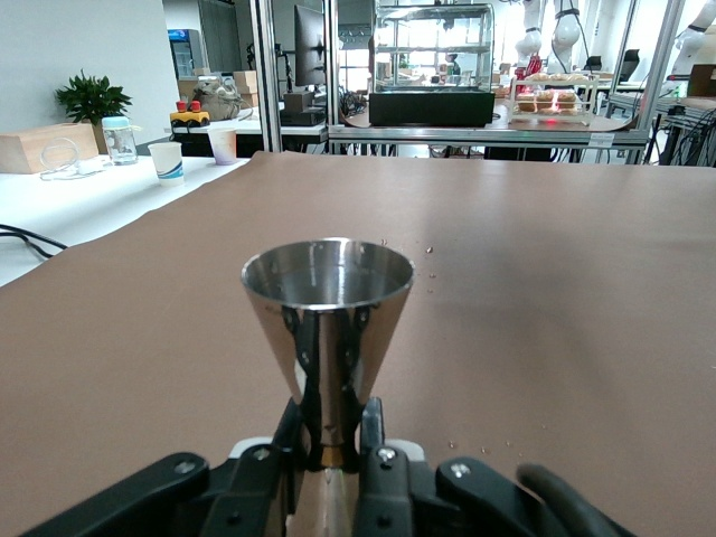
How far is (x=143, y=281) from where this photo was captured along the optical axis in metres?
0.506

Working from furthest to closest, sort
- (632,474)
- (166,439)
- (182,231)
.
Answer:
(182,231), (166,439), (632,474)

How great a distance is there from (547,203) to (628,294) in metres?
0.343

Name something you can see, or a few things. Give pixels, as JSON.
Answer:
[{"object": "jigger", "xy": [327, 300]}]

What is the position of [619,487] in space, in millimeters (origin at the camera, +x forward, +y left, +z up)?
(255, -153, -127)

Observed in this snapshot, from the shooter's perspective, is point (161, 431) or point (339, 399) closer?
point (339, 399)

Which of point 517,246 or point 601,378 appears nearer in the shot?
point 601,378

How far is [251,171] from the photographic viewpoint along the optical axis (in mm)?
1019

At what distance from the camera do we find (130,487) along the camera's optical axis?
4.00 inches

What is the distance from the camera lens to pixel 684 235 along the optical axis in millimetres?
624

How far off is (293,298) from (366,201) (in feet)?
2.202

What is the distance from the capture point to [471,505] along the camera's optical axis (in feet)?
0.325

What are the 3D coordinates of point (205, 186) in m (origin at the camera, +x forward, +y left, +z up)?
(0.902, 0.326, 0.182)

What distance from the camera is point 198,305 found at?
453 mm

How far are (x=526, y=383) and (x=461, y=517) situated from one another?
0.260 metres

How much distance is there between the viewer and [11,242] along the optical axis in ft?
2.114

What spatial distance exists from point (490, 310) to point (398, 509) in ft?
1.221

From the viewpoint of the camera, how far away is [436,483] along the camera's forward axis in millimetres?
112
